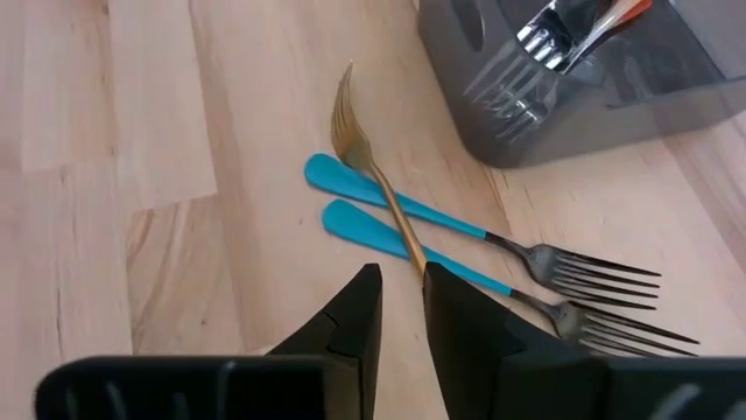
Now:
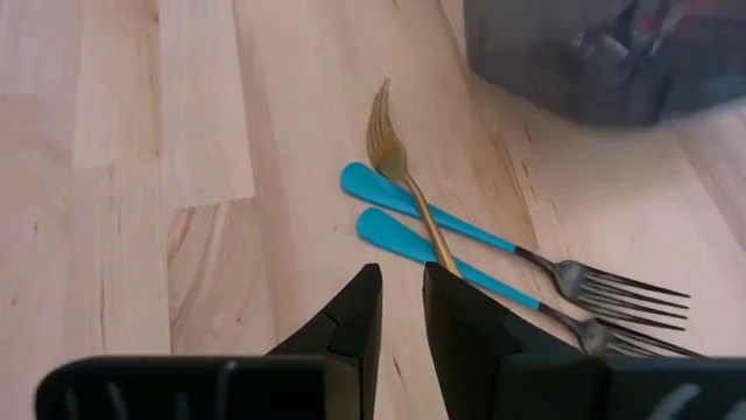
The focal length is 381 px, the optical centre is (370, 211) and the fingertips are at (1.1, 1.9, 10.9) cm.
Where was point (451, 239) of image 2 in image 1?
[419, 228]
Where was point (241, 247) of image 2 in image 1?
[204, 248]
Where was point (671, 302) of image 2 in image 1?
[643, 282]
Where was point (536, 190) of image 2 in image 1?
[508, 176]
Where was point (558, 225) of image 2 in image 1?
[531, 210]
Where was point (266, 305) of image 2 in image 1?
[231, 306]
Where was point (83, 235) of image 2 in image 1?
[36, 242]
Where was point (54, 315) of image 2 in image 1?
[7, 327]
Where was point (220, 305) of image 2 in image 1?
[184, 308]
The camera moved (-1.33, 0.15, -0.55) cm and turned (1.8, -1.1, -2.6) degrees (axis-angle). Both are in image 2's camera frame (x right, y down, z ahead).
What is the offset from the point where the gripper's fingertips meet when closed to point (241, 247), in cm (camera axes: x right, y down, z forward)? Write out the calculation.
Match in image 1: (204, 248)
Lens distortion: small
Corrected for the turn = (204, 248) rotated by (-1.8, 1.1, 2.6) degrees = (210, 252)
Parallax in x = 210 - 241 = -31 px
Pixels from centre = 210 - 370 = -160 px
Depth = (focal length * move right - pixels from centre * move ahead) / parallax = (381 * (-1.33) - (-160) * (-0.55)) / (-31) = (-506.73 - 88) / (-31) = -594.73 / (-31) = 19.2 cm
Right of the camera = (x - centre x) * depth / focal length = (241 - 370) * 19.2 / 381 = -6.5 cm
Down from the camera = (y - centre y) * depth / focal length = (247 - 211) * 19.2 / 381 = 1.8 cm
Offset = (right, down, depth) - fingertips = (-6.5, 1.8, 19.2) - (1.1, 1.9, 10.9) = (-7.6, -0.1, 8.3) cm
Between the fingers? no
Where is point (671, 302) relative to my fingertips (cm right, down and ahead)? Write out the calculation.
Match in image 1: (643, 282)
Lens distortion: small
Corrected for the turn = (643, 282) rotated by (-1.8, 1.1, 2.6) degrees = (652, 308)
Parallax in x = 652 - 671 = -19 px
Pixels from centre = 652 - 370 = 282 px
Depth = (focal length * move right - pixels from centre * move ahead) / parallax = (381 * (-1.33) - 282 * (-0.55)) / (-19) = (-506.73 - (-155.1)) / (-19) = -351.63 / (-19) = 18.5 cm
Right of the camera ~ 14.8 cm
Down from the camera ~ 4.5 cm
Offset = (right, down, depth) - fingertips = (14.8, 4.5, 18.5) - (1.1, 1.9, 10.9) = (13.7, 2.6, 7.6) cm
Between the fingers? no
